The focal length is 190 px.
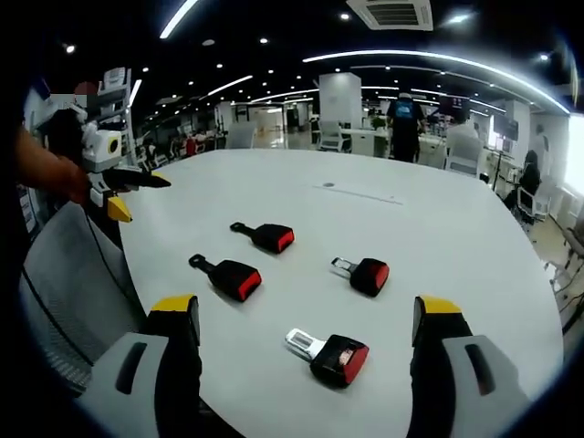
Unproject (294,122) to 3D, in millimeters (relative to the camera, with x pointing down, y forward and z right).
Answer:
(-2968, 5757, -127)

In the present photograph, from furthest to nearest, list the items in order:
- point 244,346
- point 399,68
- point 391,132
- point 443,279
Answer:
point 399,68 > point 391,132 > point 443,279 > point 244,346

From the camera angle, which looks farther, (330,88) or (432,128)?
(330,88)

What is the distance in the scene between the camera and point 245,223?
0.47 meters

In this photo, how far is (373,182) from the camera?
0.69 metres

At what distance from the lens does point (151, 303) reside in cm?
22.9

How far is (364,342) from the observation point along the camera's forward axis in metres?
0.18

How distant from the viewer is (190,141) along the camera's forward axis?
4240mm

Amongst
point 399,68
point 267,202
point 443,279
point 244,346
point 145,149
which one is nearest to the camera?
point 244,346

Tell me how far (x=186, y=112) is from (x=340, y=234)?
283.51 inches

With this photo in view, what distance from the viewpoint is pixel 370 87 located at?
4944 mm

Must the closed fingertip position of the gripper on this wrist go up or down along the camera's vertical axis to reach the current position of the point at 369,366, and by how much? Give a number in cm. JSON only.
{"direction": "down", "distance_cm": 10.7}

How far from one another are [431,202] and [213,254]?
619mm

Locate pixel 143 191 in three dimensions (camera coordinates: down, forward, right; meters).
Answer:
(-0.138, 0.872, -0.922)

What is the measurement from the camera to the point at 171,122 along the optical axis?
491.8cm

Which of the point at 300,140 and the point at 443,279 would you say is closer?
the point at 443,279

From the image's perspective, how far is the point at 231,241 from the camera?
395 mm

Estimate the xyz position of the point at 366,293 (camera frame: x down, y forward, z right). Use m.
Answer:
(0.114, 0.249, 0.098)

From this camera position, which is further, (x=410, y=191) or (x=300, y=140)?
(x=300, y=140)

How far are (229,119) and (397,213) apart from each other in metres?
6.85

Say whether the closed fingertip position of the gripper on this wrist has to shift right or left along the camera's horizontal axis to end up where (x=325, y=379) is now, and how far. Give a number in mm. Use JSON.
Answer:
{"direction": "right", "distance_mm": 24}

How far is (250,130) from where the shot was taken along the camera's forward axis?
1.71 m

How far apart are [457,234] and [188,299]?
51.5 centimetres

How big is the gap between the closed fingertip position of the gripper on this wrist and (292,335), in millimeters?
110

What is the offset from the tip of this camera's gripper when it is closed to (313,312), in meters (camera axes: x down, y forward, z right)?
(0.069, 0.107, 0.016)

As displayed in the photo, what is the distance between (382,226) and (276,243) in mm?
241

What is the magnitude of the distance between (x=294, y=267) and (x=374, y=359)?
0.648 ft
